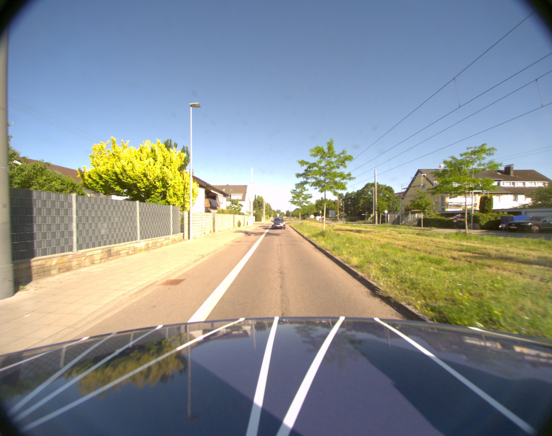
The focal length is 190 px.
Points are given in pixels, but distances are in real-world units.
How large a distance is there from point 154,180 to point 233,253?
729cm

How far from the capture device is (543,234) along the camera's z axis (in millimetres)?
19141

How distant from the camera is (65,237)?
5.30 meters

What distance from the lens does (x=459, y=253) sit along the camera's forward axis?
8.07 metres

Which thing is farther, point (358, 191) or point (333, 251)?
point (358, 191)

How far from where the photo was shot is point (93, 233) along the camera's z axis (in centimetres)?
612

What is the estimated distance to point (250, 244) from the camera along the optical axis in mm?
12505

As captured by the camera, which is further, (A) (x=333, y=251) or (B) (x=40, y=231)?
(A) (x=333, y=251)

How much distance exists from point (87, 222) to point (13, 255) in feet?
6.49

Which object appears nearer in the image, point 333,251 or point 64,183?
point 333,251

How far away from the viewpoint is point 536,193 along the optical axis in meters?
29.5

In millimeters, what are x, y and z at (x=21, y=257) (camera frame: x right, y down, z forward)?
(-5805, 844, 4397)

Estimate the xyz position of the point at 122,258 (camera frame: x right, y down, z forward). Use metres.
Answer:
(-5.67, 1.42, 7.10)

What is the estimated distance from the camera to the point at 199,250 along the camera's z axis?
961cm

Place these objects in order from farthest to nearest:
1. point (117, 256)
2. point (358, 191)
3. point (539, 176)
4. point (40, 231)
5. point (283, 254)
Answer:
1. point (358, 191)
2. point (539, 176)
3. point (283, 254)
4. point (117, 256)
5. point (40, 231)

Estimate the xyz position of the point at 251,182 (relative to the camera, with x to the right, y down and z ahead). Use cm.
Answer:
(-515, -767, 3940)

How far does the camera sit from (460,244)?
11.2m

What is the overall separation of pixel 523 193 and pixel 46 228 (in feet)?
197

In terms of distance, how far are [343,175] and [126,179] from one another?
13.9m

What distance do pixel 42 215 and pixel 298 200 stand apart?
2398cm

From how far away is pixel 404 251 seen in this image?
9.11m

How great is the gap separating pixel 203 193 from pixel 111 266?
2316 centimetres

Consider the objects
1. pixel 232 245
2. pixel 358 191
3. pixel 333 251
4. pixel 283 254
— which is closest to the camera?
pixel 333 251
